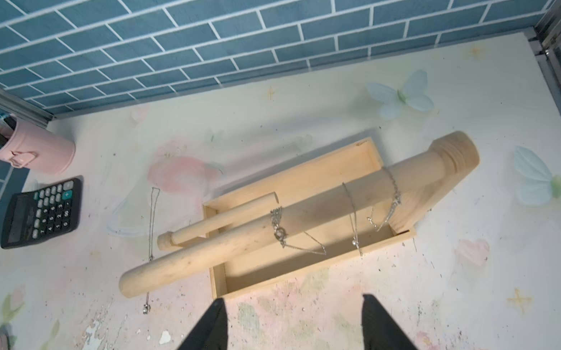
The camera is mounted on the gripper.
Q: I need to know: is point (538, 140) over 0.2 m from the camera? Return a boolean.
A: true
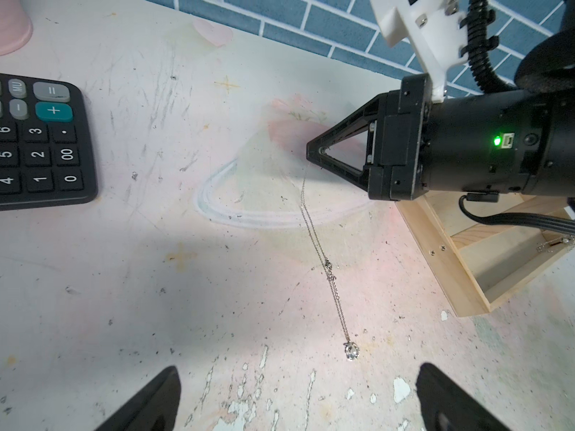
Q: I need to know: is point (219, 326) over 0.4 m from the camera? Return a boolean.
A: false
